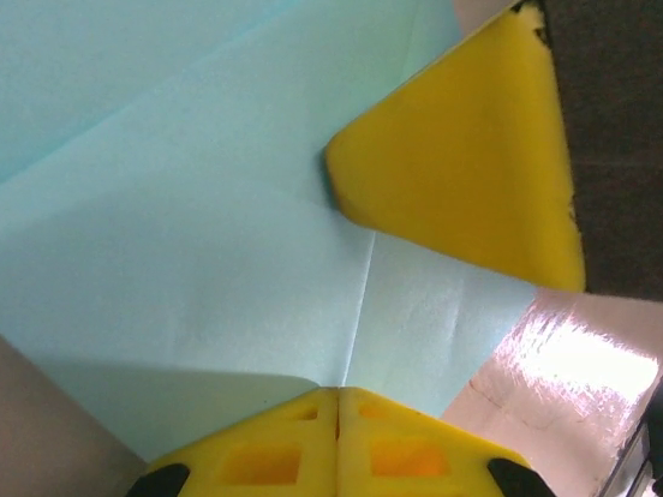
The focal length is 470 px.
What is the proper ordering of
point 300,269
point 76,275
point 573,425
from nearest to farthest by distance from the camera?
point 76,275 → point 300,269 → point 573,425

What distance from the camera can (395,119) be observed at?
66 millimetres

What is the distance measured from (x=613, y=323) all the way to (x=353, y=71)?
15.5 cm

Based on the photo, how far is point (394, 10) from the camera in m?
0.088

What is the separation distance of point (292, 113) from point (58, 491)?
6.6 centimetres

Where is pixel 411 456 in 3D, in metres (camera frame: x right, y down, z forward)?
(0.012, 0.032, 0.072)

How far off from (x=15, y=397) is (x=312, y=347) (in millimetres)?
47

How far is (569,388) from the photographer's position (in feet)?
0.546

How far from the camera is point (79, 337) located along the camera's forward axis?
0.063 metres

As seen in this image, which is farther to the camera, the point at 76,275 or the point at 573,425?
the point at 573,425

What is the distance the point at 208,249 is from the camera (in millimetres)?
73

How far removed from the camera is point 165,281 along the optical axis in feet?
0.228

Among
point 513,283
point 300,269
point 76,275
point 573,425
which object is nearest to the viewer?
point 76,275

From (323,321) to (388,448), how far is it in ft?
0.087

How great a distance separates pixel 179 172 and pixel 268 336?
0.105 ft

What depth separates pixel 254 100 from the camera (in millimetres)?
73

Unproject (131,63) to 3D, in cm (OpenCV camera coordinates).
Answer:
(-2.6, -2.4, 6.1)

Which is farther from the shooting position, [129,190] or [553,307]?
[553,307]

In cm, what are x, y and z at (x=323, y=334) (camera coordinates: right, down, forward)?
(-0.2, 1.6, 9.0)

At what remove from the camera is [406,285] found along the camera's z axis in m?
0.103

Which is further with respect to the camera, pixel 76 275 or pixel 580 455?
pixel 580 455

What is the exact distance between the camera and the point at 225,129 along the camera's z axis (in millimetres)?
71

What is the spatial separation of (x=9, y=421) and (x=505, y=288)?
0.112 meters
